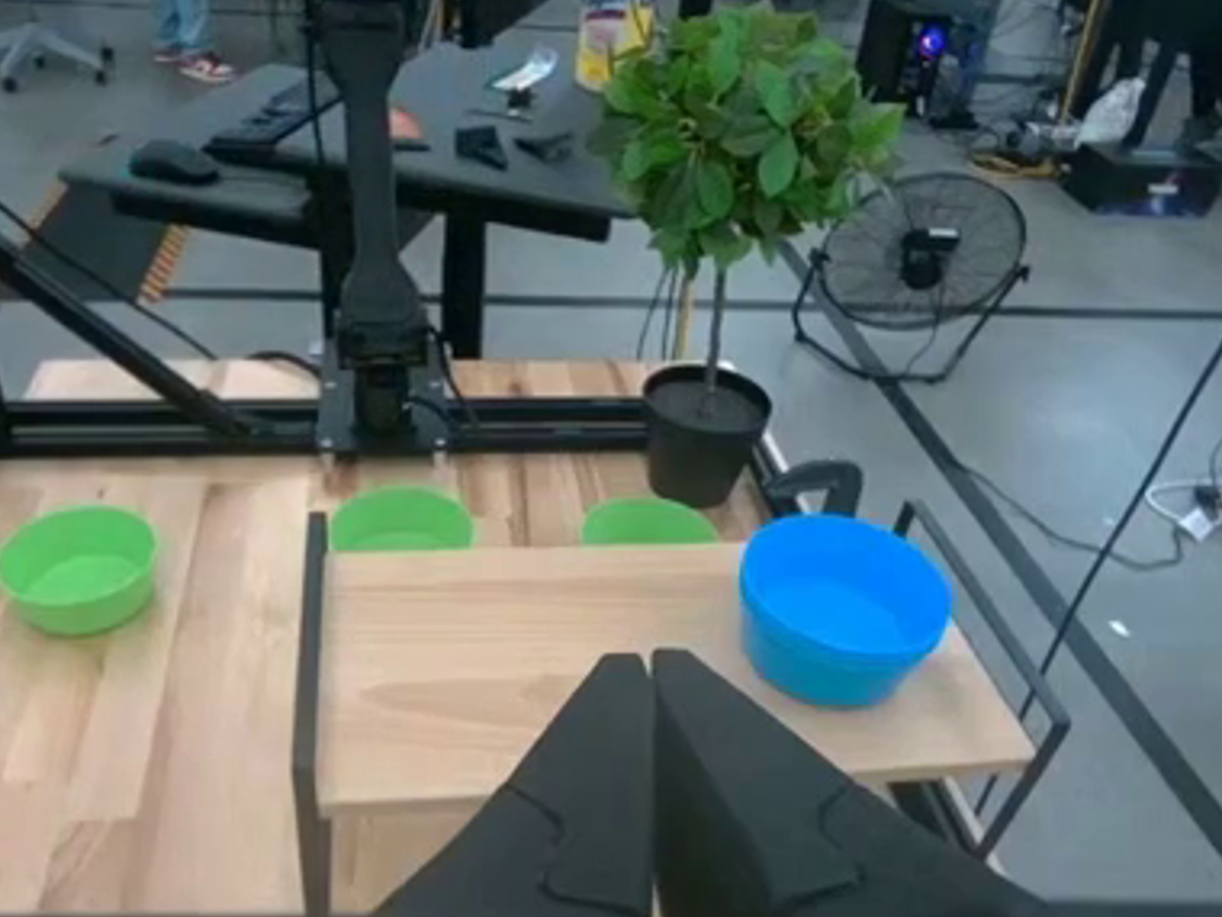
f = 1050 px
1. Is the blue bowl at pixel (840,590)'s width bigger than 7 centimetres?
Yes.
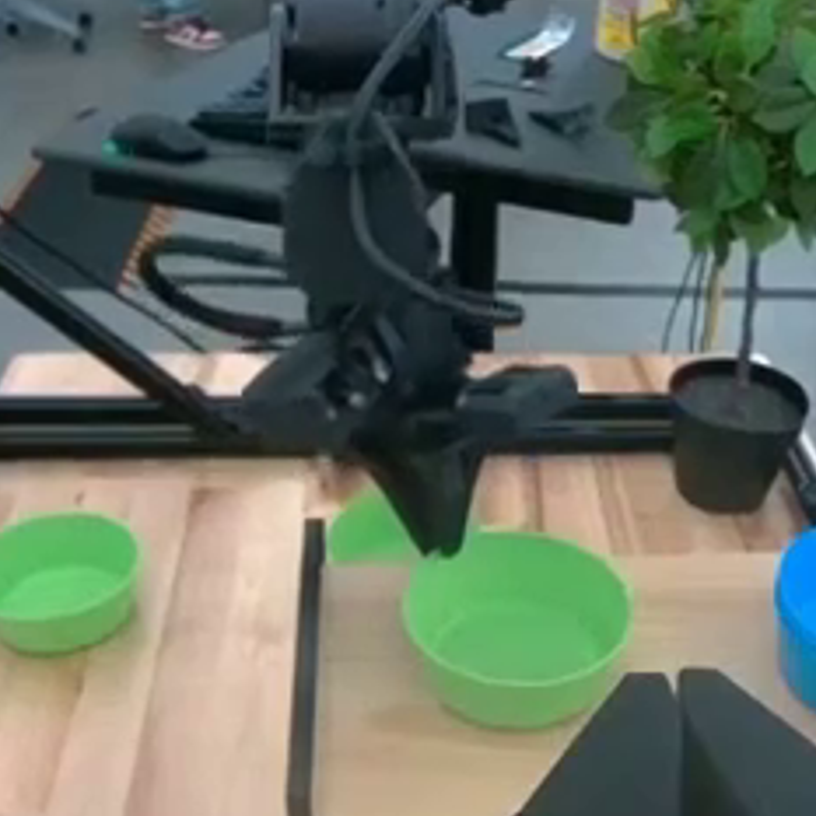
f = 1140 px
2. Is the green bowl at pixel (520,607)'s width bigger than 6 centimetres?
Yes.
